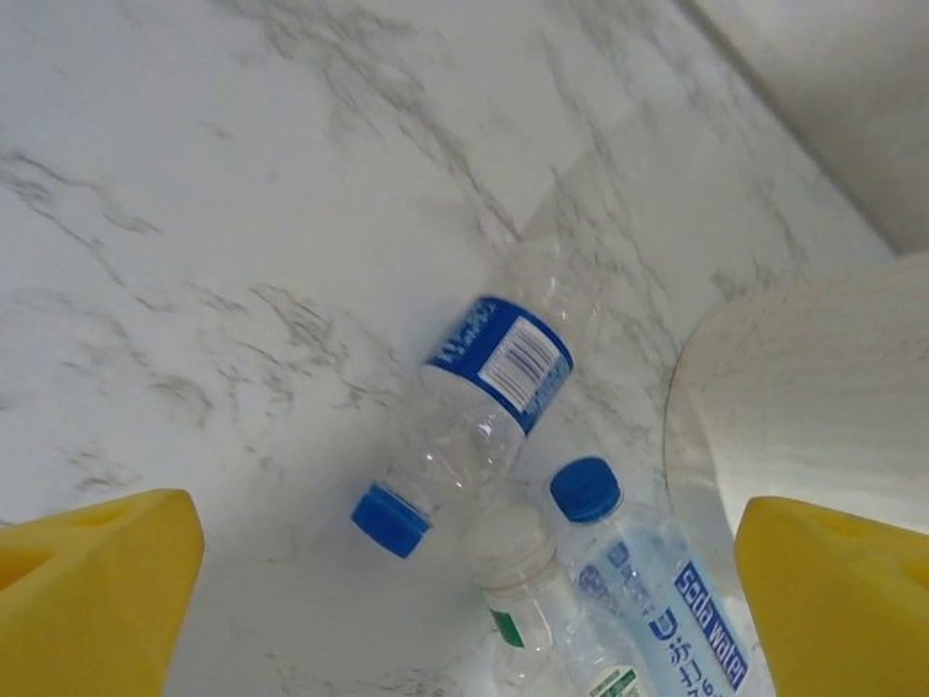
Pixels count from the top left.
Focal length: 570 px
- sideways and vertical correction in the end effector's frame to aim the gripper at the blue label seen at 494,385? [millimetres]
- Right 10 millimeters, down 56 millimeters.
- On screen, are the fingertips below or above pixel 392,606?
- Above.
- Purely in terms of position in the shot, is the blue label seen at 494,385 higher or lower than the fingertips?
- Higher.
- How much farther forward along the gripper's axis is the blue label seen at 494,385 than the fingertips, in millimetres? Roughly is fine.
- 127 millimeters.
